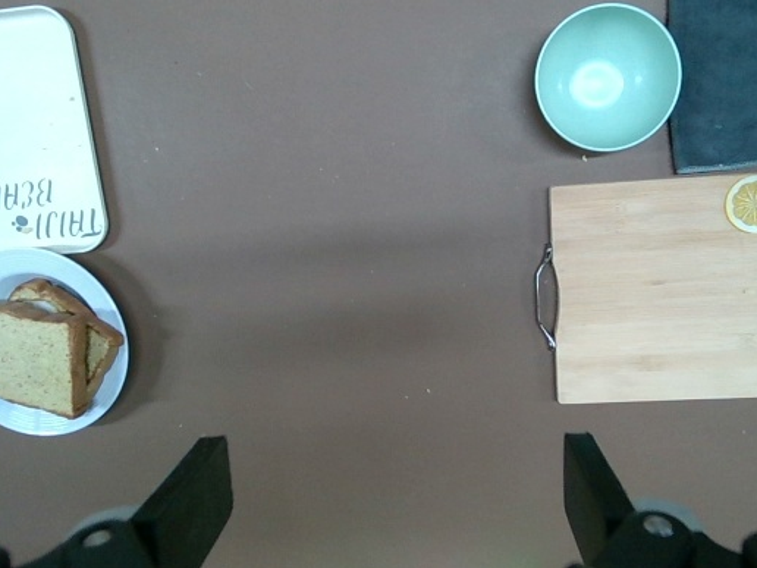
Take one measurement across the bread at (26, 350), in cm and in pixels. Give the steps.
True size ≈ 10.9 cm
Opposite edges: (26, 303), (26, 405)
Size in the image = 405 - 303 = 102 px
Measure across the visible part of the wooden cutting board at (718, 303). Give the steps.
True size ≈ 23.6 cm
Opposite edges: (714, 175), (722, 397)
Size in the image = sqrt((722 - 714)^2 + (397 - 175)^2) = 222 px
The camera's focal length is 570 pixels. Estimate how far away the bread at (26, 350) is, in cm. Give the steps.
Distance from the camera = focal length * true size / size in the image = 570 * 10.9 / 102 = 60.9 cm
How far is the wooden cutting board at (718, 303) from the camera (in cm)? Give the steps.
Distance from the camera = focal length * true size / size in the image = 570 * 23.6 / 222 = 60.6 cm
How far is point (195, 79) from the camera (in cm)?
60.1
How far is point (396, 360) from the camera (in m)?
0.633
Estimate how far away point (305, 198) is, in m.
0.612
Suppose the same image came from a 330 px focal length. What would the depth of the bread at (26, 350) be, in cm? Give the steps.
Distance from the camera = focal length * true size / size in the image = 330 * 10.9 / 102 = 35.3 cm
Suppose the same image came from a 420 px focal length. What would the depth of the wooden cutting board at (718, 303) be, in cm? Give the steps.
Distance from the camera = focal length * true size / size in the image = 420 * 23.6 / 222 = 44.6 cm
